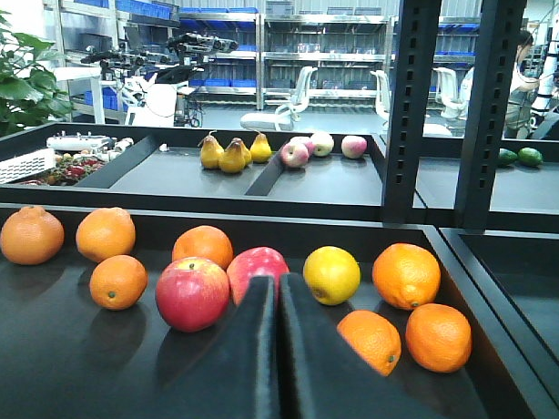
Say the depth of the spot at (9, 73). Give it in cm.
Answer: 220.6
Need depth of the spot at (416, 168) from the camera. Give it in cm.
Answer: 79.2
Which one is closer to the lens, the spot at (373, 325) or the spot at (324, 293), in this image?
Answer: spot at (373, 325)
